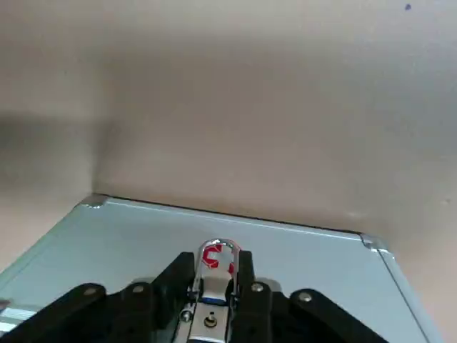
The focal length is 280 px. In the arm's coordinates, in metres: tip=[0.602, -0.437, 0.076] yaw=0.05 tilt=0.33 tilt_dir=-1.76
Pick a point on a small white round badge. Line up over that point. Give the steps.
Small white round badge: pixel (216, 256)
Spot straight below the gripper: (215, 265)
Offset right in the picture ≈ -0.001 m
Offset up in the picture ≈ -0.004 m
Picture right, in the arm's axes = (cos(yaw), sin(yaw)) = (cos(0.05), sin(0.05)) = (0.999, 0.050)
Picture up, in the arm's axes = (-sin(yaw), cos(yaw)) = (-0.050, 0.999)
Move = offset right * picture right + offset up * picture up = -0.001 * (0.999, 0.050) + (-0.004) * (-0.050, 0.999) = (-0.001, -0.004) m
Target = tip + move = (0.602, -0.437) + (-0.001, -0.004) = (0.601, -0.441) m
Distance to move = sqrt((-0.001)^2 + (-0.004)^2) = 0.004 m
Lined up to begin with (within 0.02 m)? 0.004 < 0.02, so yes
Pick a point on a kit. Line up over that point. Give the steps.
Kit: pixel (308, 250)
Spot straight below the gripper: (215, 265)
Offset right in the picture ≈ 0.060 m
Offset up in the picture ≈ -0.019 m (as if seen from straight overhead; perspective puts the point's pixel above the landing spot)
Picture right, in the arm's axes = (cos(yaw), sin(yaw)) = (cos(0.05), sin(0.05)) = (0.999, 0.050)
Picture up, in the arm's axes = (-sin(yaw), cos(yaw)) = (-0.050, 0.999)
Move = offset right * picture right + offset up * picture up = 0.060 * (0.999, 0.050) + (-0.019) * (-0.050, 0.999) = (0.061, -0.016) m
Target = tip + move = (0.602, -0.437) + (0.061, -0.016) = (0.663, -0.453) m
Distance to move = sqrt(0.061^2 + (-0.016)^2) = 0.063 m
Lined up to begin with (within 0.02 m)? 0.063 >= 0.02, so no
